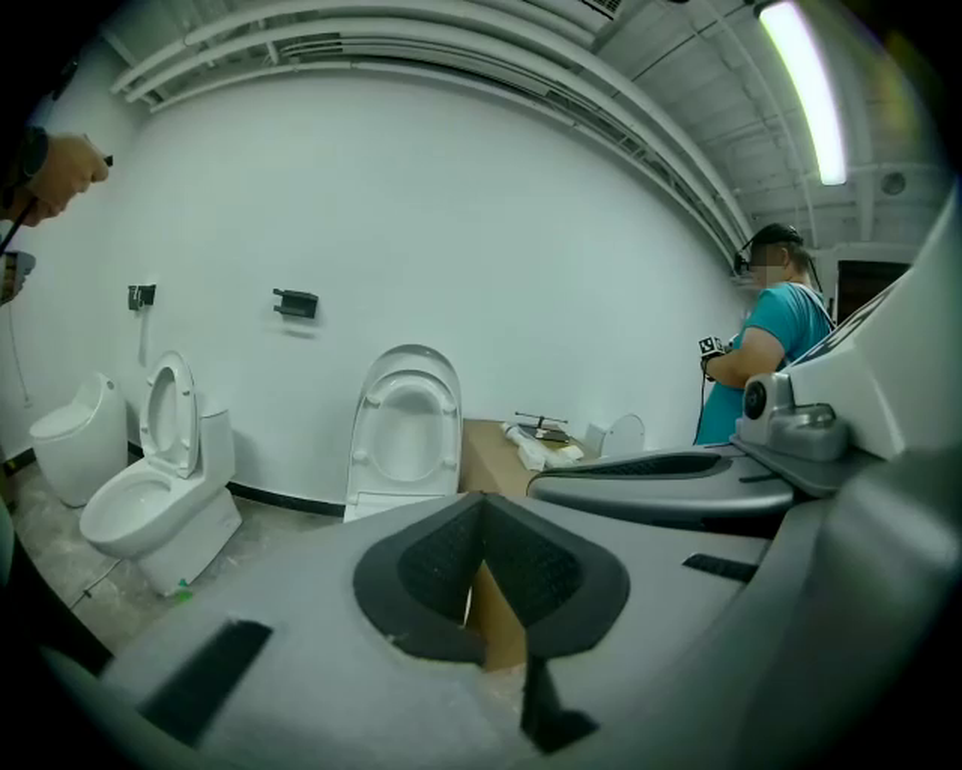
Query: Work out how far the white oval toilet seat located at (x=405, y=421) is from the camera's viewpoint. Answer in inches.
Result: 30.6 in
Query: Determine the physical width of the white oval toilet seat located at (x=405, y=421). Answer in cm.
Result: 34.6 cm
